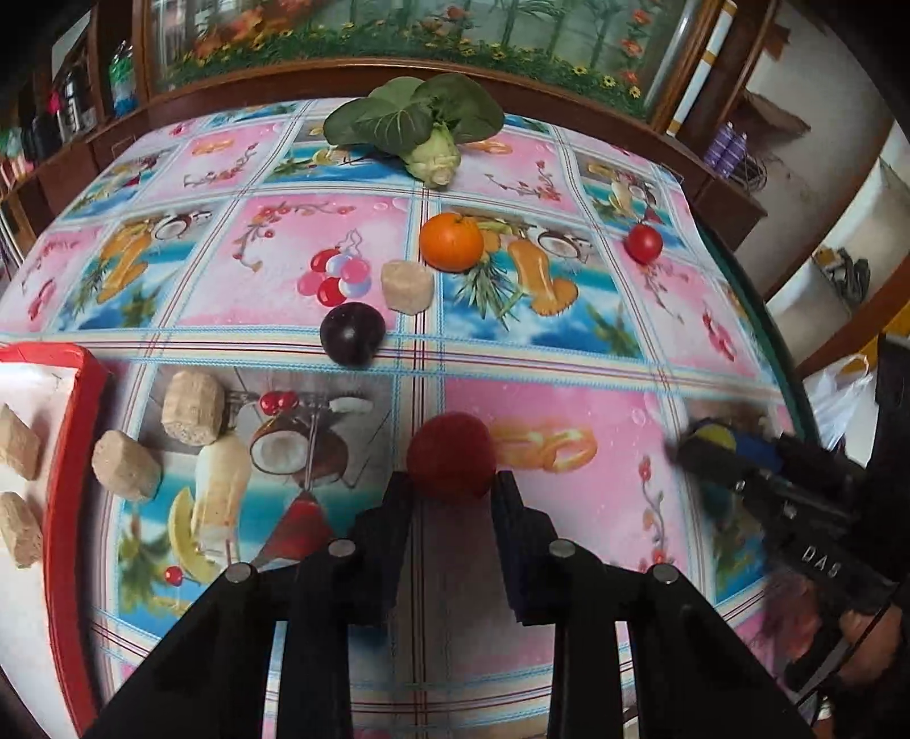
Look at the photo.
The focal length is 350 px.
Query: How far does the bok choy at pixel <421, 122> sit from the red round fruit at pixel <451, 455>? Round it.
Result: 23 cm.
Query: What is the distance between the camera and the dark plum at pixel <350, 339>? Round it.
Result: 13 cm.
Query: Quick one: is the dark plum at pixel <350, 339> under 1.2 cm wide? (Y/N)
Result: N.
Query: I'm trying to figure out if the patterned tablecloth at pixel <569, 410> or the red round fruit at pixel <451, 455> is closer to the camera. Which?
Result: The red round fruit.
